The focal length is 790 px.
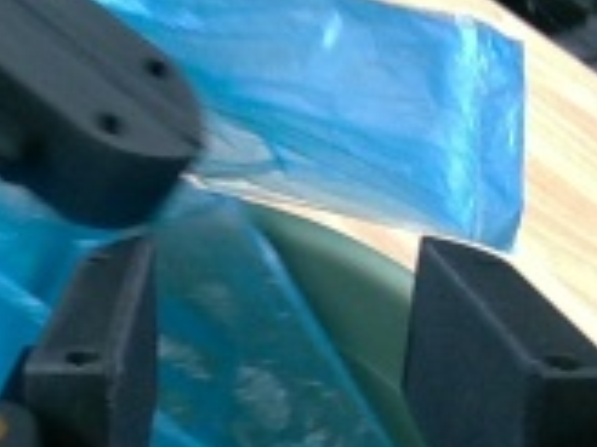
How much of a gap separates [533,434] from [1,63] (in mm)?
81

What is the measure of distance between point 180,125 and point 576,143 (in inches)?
17.37

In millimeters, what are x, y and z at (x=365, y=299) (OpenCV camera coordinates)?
(16, 18, 192)

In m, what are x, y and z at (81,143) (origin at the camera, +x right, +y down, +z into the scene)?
(-0.030, -0.011, 0.108)

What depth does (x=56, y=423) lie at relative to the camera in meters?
0.066

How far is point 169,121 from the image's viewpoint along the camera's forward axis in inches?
4.59

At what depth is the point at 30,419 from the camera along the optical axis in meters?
0.064

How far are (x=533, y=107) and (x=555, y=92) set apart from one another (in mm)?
22

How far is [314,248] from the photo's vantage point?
7.63 inches

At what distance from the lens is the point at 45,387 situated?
0.217 ft

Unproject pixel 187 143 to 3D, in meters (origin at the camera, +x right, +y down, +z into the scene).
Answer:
(-0.016, -0.012, 0.115)

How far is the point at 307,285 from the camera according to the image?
0.199m

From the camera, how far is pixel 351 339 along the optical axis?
199mm

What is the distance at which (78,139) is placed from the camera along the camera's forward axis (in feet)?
0.353

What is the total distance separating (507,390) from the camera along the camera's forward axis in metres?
0.079
